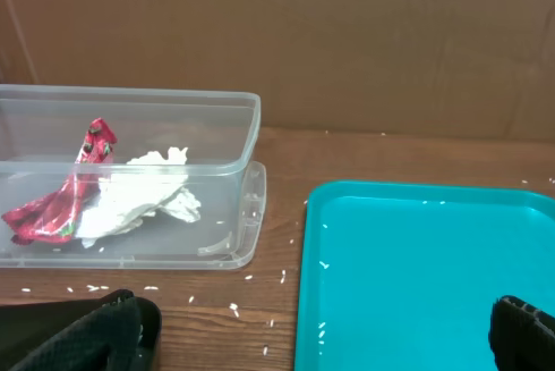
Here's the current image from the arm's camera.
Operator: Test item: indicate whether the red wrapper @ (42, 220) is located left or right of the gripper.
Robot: left
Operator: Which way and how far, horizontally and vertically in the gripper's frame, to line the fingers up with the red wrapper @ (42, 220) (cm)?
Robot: left: 24.3 centimetres, down: 10.1 centimetres
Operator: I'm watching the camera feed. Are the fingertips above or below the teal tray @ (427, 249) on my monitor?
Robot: below
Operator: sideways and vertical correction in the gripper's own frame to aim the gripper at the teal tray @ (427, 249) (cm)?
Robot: right: 11.0 centimetres, down: 15.1 centimetres
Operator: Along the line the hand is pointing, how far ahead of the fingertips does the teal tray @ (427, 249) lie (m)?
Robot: 0.229 metres
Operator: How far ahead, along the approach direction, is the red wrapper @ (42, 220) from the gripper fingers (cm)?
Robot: 20.2 centimetres
